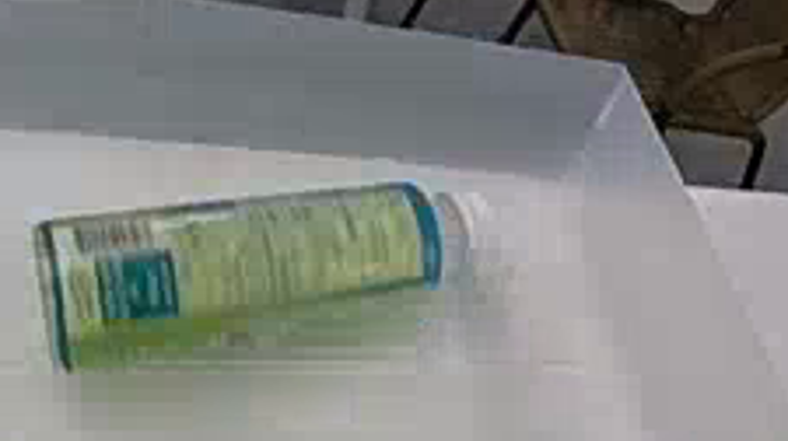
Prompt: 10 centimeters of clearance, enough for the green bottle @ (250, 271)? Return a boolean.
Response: true

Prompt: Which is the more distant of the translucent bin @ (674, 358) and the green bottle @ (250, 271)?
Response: translucent bin

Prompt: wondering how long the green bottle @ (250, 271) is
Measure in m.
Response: 0.164

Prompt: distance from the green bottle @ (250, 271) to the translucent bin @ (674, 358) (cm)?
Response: 18.3

